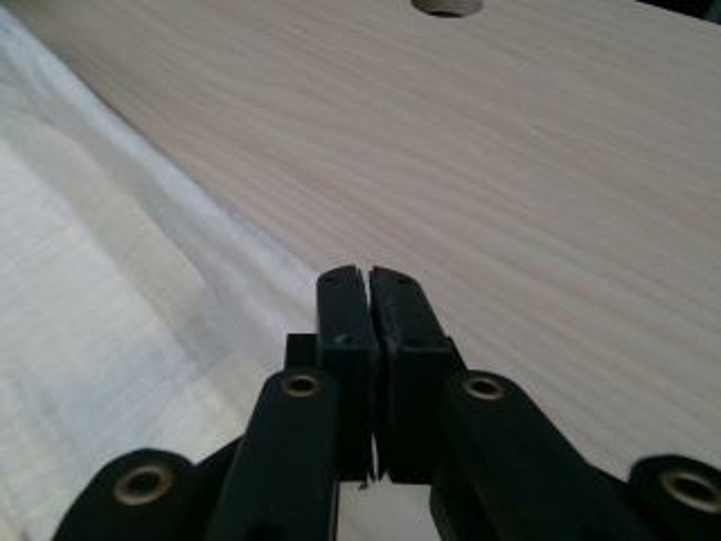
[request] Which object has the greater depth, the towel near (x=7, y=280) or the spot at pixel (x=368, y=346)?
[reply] The towel near (x=7, y=280) is further away.
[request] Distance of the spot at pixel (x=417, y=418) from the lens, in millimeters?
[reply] Roughly 77 mm from the viewpoint.
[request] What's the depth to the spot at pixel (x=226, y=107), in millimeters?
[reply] The camera is 258 mm from the spot at pixel (x=226, y=107).
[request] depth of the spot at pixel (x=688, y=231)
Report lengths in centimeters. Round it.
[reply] About 21 cm from the camera.
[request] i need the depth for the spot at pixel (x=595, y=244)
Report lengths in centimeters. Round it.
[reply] Depth: 21 cm.
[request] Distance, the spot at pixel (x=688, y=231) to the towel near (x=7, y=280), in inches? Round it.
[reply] Roughly 11 in.
